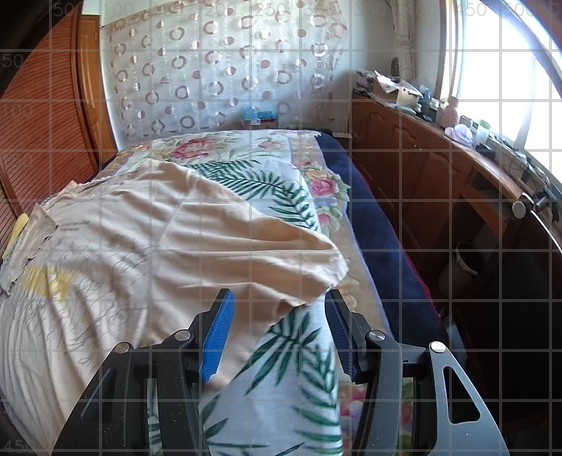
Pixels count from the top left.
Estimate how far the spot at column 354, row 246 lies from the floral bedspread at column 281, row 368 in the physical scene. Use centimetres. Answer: 50.8
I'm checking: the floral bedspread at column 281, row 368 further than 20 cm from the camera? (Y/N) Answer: N
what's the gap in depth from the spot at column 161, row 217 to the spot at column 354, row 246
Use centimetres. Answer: 35.8
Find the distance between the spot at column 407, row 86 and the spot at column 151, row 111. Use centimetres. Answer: 226.1
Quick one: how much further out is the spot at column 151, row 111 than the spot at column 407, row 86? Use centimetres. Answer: 45.5
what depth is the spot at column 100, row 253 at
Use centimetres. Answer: 19.4
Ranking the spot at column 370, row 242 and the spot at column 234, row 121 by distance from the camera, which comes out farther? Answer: spot at column 234, row 121
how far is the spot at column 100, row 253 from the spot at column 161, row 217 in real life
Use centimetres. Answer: 9.2
